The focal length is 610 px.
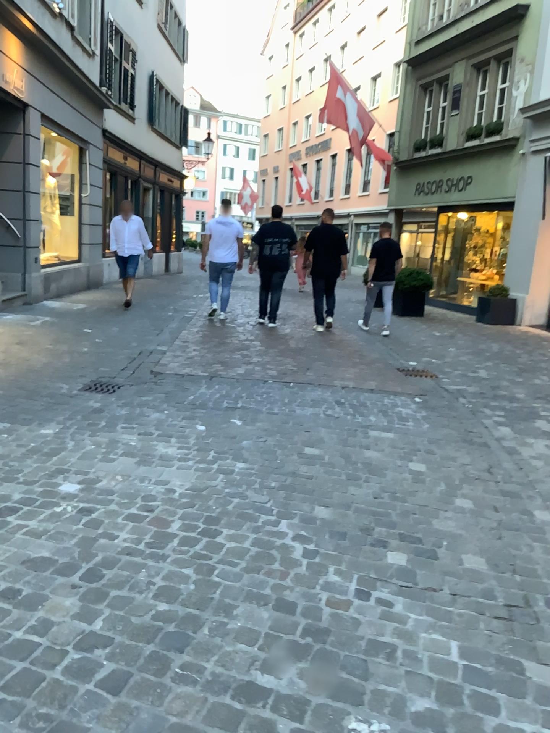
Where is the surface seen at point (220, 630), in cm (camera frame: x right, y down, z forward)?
(-17, 86, 194)

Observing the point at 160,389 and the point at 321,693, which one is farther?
the point at 160,389

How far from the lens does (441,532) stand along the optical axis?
2.79m

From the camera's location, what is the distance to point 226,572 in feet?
7.44

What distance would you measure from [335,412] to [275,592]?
2479mm

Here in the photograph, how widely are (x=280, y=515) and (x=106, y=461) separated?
106cm

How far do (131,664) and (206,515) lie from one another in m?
0.98

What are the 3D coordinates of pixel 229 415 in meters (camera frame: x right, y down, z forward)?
(-0.31, 0.40, 4.27)

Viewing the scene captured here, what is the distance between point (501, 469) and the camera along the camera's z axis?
12.3ft

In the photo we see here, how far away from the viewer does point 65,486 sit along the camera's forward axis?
2916 mm

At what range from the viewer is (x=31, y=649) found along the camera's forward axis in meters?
1.79

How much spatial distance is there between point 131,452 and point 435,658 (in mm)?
2043

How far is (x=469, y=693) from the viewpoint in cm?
178

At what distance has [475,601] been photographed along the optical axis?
2258mm

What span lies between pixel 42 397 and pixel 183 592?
2.71 metres

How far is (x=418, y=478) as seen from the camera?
3.44 meters

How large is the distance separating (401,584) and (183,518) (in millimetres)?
956

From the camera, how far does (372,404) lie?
4902 mm

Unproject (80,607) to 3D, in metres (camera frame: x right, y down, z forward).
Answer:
(-0.63, 0.81, 2.00)
